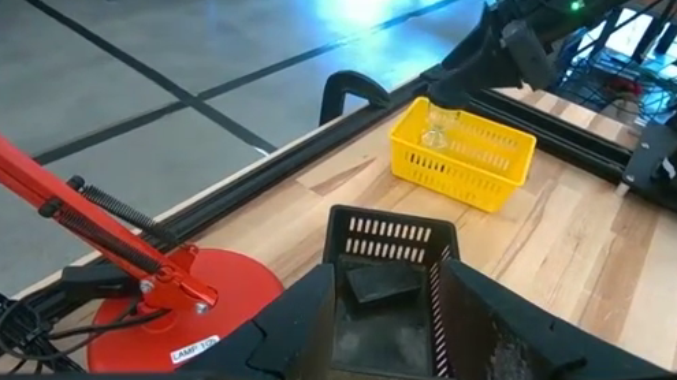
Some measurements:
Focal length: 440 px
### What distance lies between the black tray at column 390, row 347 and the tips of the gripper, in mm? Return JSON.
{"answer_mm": 266}

